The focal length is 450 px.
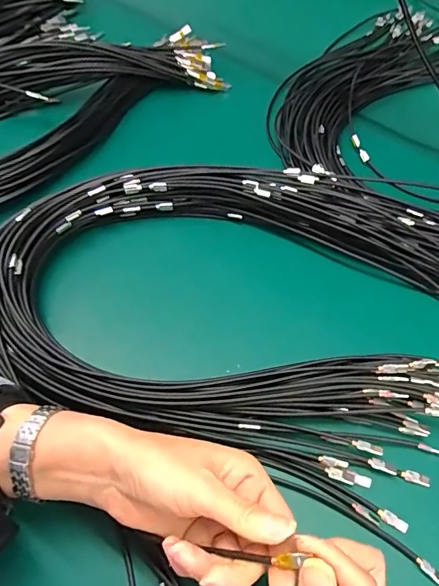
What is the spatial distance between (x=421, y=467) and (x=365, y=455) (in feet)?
0.16

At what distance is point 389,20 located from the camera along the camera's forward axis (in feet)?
2.54

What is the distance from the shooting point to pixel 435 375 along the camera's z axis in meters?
0.37

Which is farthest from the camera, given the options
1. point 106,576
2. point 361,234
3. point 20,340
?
point 361,234

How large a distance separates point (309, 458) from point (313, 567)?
0.14 metres

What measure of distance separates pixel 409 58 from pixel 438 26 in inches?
4.95

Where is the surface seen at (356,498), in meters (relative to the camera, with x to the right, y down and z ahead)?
(0.107, 0.160, 0.326)

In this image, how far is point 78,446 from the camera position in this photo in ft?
0.90

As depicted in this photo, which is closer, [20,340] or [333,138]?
[20,340]

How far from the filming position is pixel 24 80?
2.026 ft

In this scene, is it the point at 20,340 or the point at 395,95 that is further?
the point at 395,95

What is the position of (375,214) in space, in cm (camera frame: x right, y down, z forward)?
(16.0, -7.7, 44.4)

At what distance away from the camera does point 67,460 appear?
277mm

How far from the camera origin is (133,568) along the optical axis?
1.050 feet

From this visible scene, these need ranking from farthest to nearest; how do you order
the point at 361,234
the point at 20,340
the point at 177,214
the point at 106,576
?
1. the point at 177,214
2. the point at 361,234
3. the point at 20,340
4. the point at 106,576

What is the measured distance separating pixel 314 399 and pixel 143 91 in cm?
48.1

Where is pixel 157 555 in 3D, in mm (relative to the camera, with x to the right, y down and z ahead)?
(-41, 186, 314)

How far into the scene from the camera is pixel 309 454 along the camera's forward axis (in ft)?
1.13

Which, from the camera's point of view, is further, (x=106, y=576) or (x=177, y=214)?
(x=177, y=214)

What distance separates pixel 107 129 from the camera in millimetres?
604

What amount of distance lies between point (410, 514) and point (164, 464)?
20.5 cm

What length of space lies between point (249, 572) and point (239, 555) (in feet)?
0.04

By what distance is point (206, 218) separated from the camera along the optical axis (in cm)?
51.2
